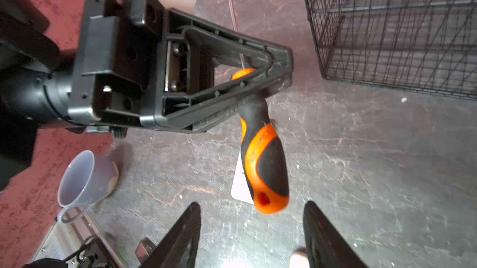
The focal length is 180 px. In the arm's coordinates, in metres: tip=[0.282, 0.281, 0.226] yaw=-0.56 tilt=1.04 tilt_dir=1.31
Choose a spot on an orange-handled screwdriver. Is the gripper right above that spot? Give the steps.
Orange-handled screwdriver: pixel (263, 165)
Where the gripper would land: (253, 213)
Error right in the picture ≈ 0.011 m
Error up in the picture ≈ 0.021 m
Picture right, in the arm's axes = (cos(yaw), sin(yaw)) = (cos(-0.56), sin(-0.56)) = (0.847, -0.531)
Picture up, in the arm's axes = (-sin(yaw), cos(yaw)) = (0.531, 0.847)
Move = error right × picture right + error up × picture up = 0.011 × (0.847, -0.531) + 0.021 × (0.531, 0.847) = (0.020, 0.012) m
Target = tip + move = (0.282, 0.281) + (0.020, 0.012) = (0.302, 0.293) m
Length of the move = √(0.020² + 0.012²) = 0.023 m
Lined up (within 0.02 m)? 0.023 ≥ 0.02, so no
